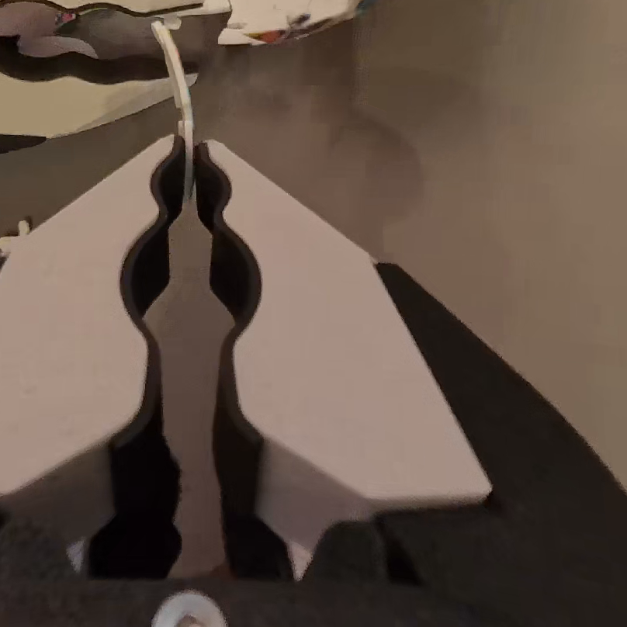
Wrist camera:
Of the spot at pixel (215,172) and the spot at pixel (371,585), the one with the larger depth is the spot at pixel (215,172).
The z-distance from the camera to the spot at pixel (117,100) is 19 centimetres.
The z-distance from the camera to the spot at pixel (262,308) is 9 centimetres.
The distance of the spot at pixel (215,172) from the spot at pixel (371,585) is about 8 centimetres.
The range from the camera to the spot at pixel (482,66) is 17 centimetres.
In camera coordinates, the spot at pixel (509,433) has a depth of 8 centimetres.
